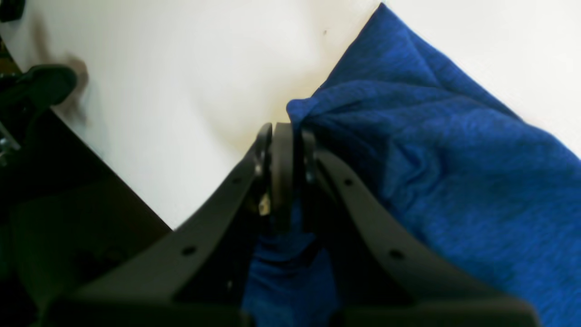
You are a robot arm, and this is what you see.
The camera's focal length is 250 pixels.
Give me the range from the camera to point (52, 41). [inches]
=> Roughly 12.3 in.
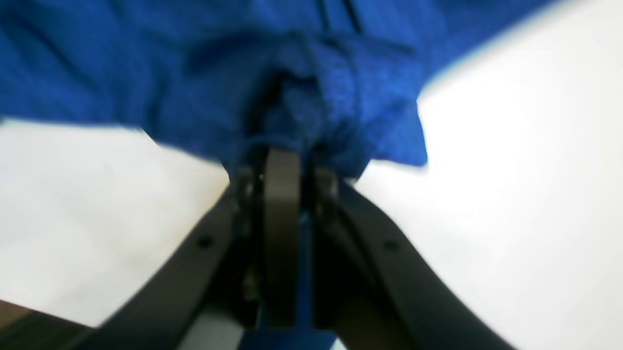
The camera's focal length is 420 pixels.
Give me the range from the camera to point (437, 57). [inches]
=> Roughly 9.4 in.
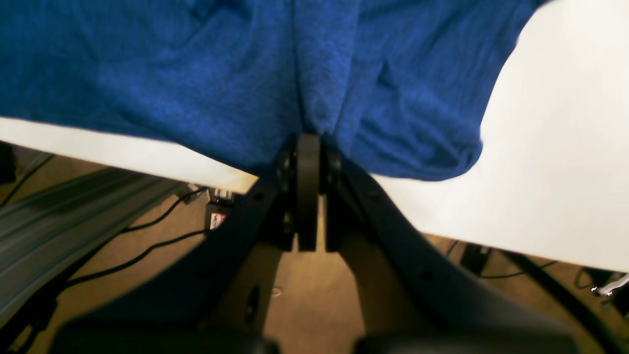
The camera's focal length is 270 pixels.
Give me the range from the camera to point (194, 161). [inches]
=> Roughly 8.1 in.
